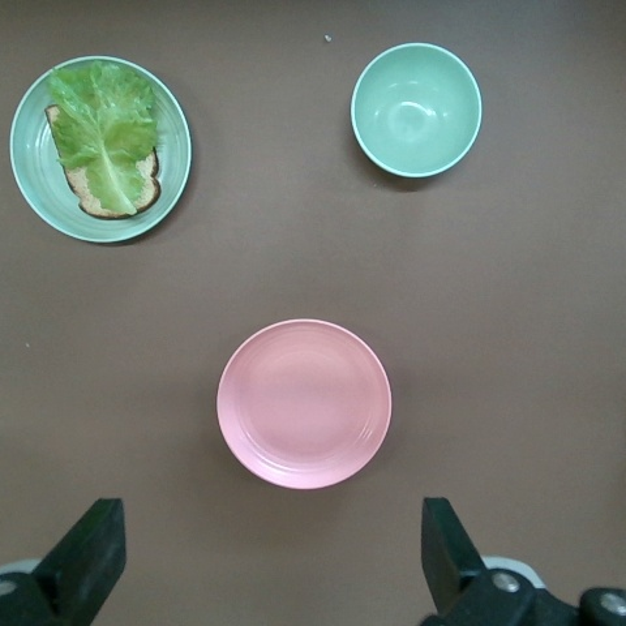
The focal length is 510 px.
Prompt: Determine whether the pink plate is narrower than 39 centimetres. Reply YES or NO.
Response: YES

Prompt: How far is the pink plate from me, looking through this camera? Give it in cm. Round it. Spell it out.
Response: Sixty centimetres

